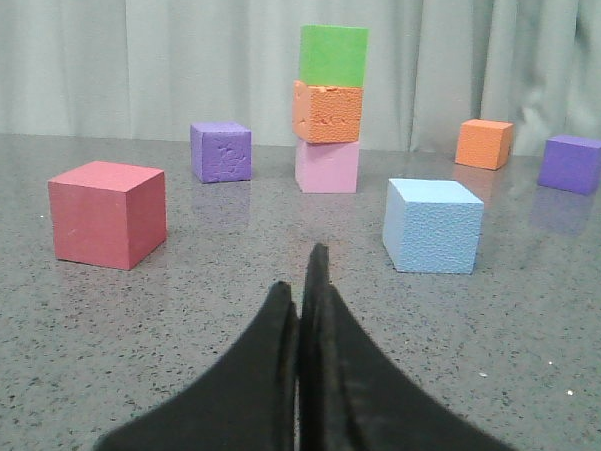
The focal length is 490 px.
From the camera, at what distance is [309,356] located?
0.312ft

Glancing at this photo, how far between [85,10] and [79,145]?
0.196 meters

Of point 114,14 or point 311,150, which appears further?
point 114,14

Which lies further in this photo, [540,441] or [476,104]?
[476,104]

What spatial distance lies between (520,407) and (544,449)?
26mm

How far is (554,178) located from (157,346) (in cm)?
54.7

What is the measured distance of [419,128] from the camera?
77.6 cm

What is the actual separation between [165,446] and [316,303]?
0.054 meters

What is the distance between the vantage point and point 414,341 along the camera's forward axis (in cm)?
29.6

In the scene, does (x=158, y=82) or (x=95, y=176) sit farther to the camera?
(x=158, y=82)

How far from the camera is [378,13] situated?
2.384 feet

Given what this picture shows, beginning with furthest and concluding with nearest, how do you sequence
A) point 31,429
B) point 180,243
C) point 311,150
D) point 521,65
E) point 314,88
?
point 521,65 > point 311,150 > point 314,88 > point 180,243 > point 31,429

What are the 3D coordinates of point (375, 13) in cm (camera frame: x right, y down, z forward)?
(11.3, -31.8, 72.7)

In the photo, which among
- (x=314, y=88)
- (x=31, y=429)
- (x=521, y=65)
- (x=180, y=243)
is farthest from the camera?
(x=521, y=65)

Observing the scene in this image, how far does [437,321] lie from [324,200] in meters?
0.242

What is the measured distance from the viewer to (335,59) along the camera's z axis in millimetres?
508

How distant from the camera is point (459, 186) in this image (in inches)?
15.84

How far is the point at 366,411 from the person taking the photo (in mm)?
64

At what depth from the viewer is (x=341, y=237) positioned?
0.439 metres

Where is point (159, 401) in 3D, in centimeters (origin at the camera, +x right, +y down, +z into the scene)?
(-6.7, 8.4, 24.1)

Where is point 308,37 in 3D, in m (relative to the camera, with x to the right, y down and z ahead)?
(0.008, -0.196, 0.505)

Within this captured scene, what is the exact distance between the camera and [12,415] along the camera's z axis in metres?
0.229

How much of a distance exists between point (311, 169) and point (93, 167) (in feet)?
0.778
